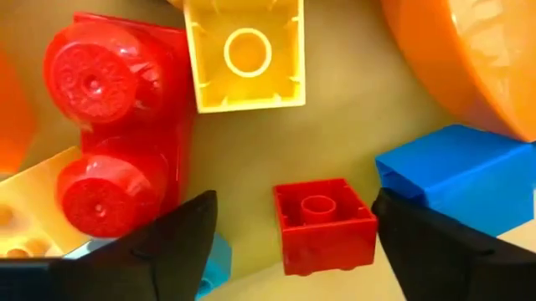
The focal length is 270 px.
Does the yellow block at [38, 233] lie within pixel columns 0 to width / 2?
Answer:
Yes.
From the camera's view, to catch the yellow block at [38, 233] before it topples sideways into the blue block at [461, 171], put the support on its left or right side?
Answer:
Right.
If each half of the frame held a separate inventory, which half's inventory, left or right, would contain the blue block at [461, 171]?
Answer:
Right.
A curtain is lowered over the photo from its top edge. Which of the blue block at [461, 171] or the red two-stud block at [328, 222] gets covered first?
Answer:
The blue block.
